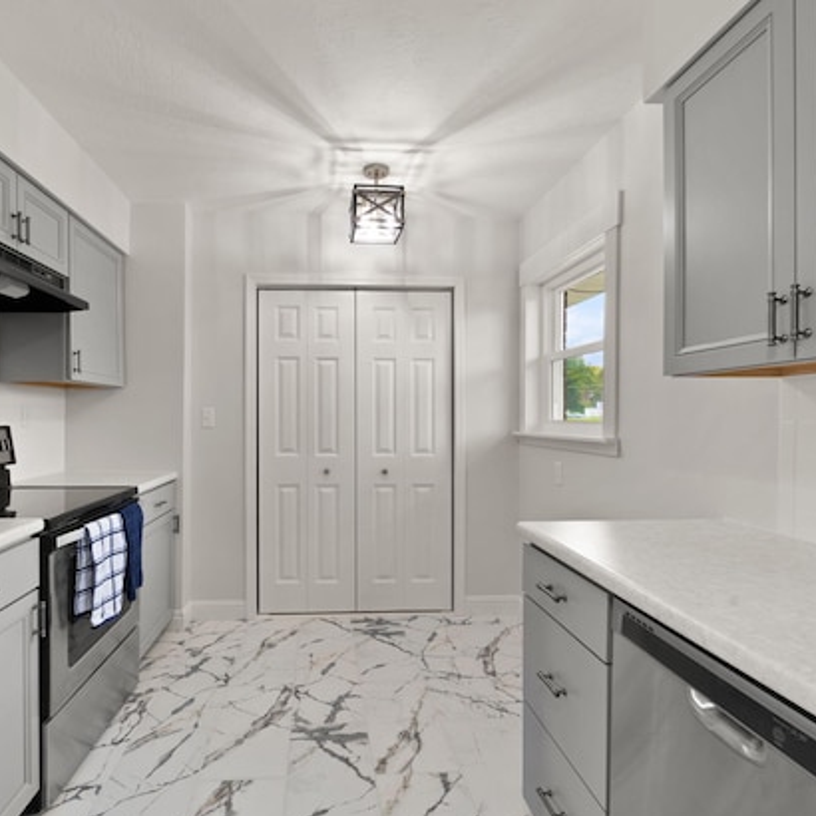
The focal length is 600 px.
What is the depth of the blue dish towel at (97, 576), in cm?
206.4
